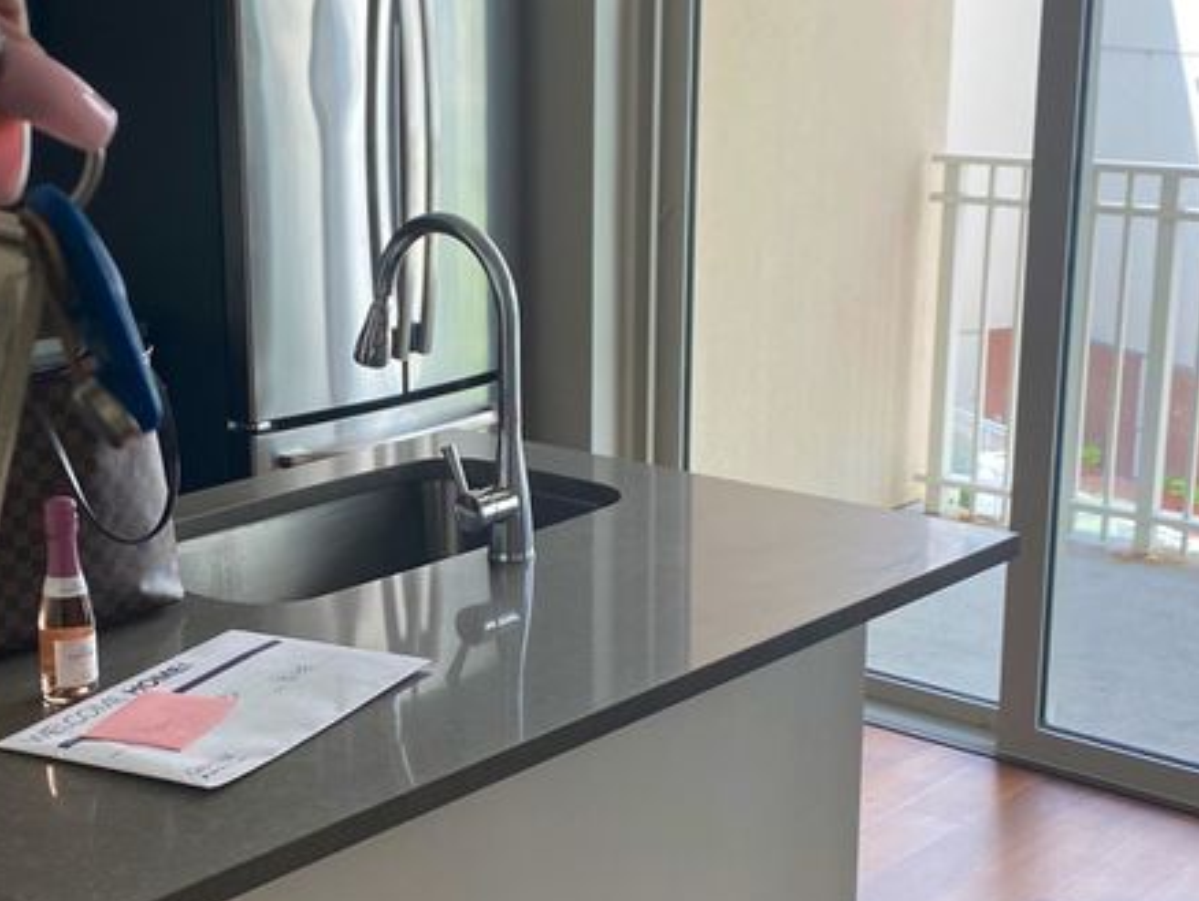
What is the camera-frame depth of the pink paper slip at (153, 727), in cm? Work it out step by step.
Edges: (97, 724), (221, 724)
Actual size parallel to the image plane ≈ 11.8 cm
Size in pixels = 221 - 97 = 124 px
Focal length ≈ 2050 px
Distance = focal length · actual size / size in pixels = 2050 · 11.8 / 124 = 195.1 cm
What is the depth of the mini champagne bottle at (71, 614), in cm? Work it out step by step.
Edges: (59, 494), (71, 704)
Actual size parallel to the image plane ≈ 21.1 cm
Size in pixels = √((71 - 59)² + (704 - 494)²) = 210 px
Distance = focal length · actual size / size in pixels = 2050 · 21.1 / 210 = 206.0 cm
